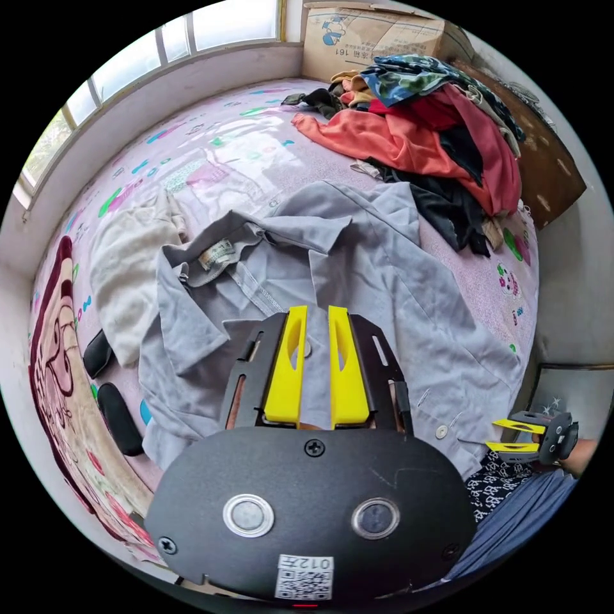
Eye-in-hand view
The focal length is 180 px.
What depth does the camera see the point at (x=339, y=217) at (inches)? It's 10.0 inches away.
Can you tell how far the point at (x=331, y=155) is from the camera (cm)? Roughly 34.2 centimeters from the viewpoint.
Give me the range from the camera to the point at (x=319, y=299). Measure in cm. It's roughly 23.8 centimeters from the lens.
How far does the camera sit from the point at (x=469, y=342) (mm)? It's roughly 234 millimeters from the lens.
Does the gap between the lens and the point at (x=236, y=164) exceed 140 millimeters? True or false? True
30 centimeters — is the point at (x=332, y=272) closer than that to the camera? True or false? True
